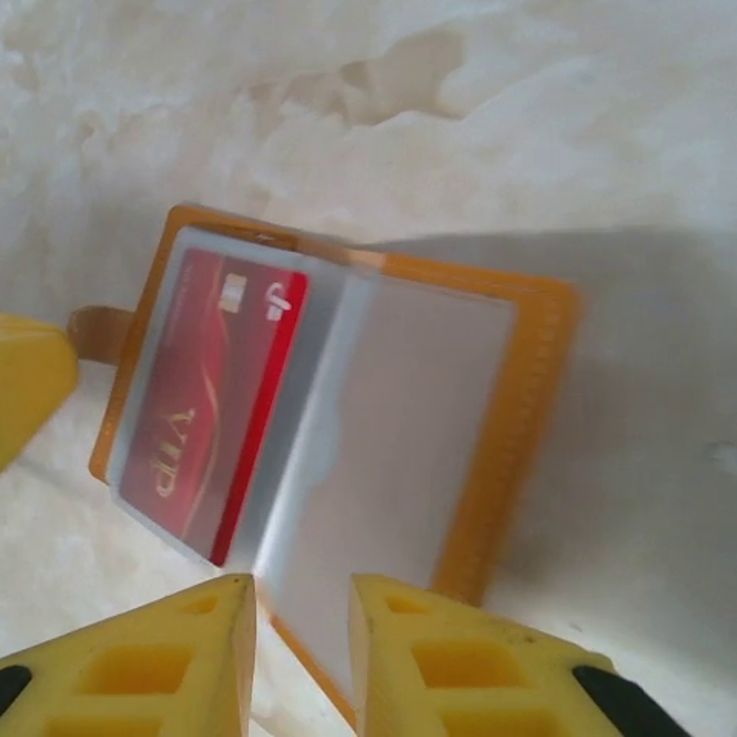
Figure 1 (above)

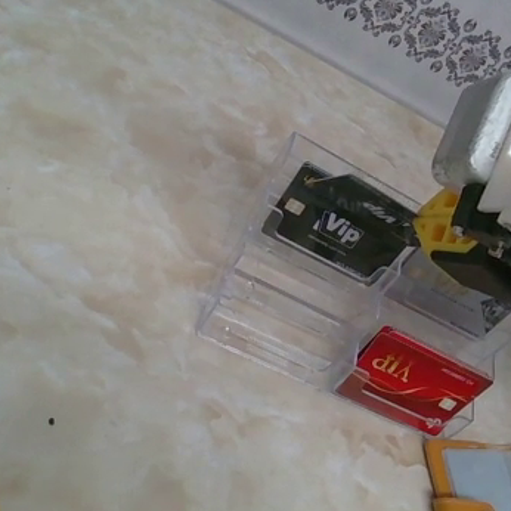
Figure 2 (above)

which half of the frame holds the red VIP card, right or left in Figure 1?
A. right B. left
B

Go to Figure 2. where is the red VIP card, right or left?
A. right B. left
A

